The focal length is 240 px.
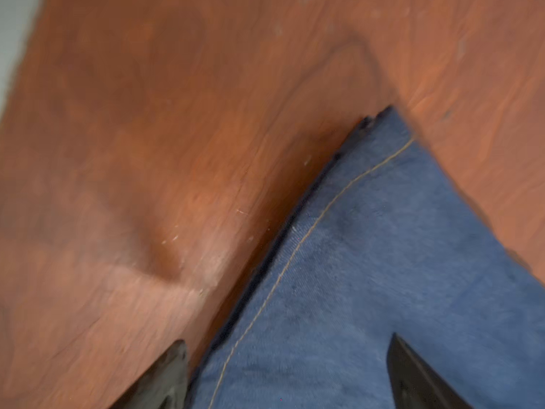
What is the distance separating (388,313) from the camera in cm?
15.3

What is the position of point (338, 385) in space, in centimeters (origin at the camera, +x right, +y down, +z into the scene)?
(4.7, 11.8, 16.5)

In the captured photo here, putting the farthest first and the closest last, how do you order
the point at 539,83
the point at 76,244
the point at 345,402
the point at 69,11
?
the point at 345,402, the point at 539,83, the point at 76,244, the point at 69,11

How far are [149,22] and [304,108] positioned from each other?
0.059 metres

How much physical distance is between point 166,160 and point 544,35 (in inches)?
7.78

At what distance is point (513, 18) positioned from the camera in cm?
11.3

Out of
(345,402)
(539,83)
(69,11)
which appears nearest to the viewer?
(69,11)

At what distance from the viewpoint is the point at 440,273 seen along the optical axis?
15.4cm

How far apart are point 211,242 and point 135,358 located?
6.7 centimetres

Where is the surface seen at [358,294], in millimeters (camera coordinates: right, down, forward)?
(51, 50, 140)

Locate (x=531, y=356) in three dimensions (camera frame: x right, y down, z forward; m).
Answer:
(0.265, 0.144, 0.227)

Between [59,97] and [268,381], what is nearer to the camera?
[59,97]

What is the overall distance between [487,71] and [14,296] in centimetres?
23.1

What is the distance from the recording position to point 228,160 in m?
0.102

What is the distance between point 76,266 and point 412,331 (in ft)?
0.655

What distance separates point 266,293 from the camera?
0.125 meters

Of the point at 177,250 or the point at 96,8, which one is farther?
the point at 177,250

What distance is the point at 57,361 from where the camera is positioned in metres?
0.112

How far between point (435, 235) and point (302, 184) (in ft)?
0.310

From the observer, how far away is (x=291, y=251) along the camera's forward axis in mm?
120

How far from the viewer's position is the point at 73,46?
0.080 meters

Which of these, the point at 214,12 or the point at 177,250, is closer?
the point at 214,12

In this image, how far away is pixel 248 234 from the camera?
11.4cm
